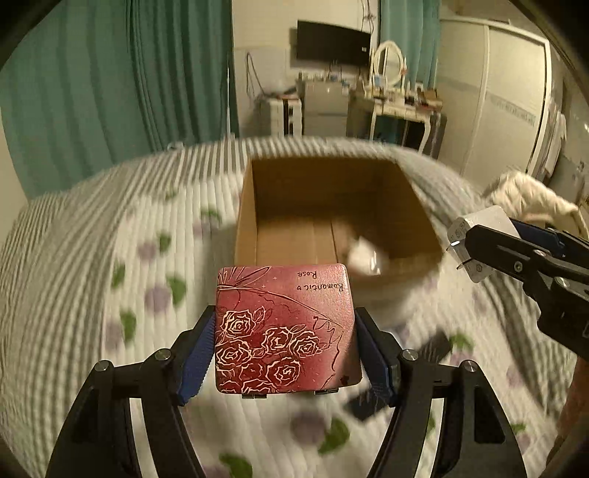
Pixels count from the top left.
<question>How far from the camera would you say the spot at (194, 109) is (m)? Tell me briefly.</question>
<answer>The range from the camera to the spot at (194, 109) is 1.709 meters.</answer>
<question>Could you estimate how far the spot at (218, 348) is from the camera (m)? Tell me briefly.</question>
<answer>The depth of the spot at (218, 348) is 0.098 meters.</answer>
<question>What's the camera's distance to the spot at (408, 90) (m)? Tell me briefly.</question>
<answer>Looking through the camera, the spot at (408, 90) is about 1.722 meters away.</answer>
